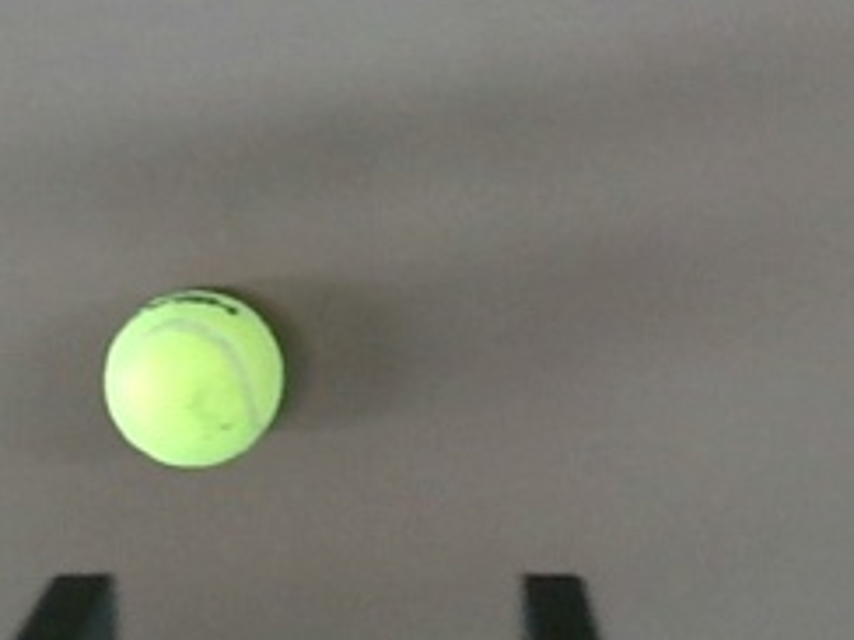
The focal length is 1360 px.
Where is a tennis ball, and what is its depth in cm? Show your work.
Location: (197, 368)
Endpoints: (106, 379), (281, 379)
Size in the image = 281 - 106 = 175 px
True size ≈ 6.3 cm
Depth = focal length * true size / size in the image = 1360 * 6.3 / 175 = 49.0 cm
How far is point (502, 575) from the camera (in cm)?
56.9
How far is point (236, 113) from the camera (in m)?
0.524
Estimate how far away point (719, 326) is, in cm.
54.8
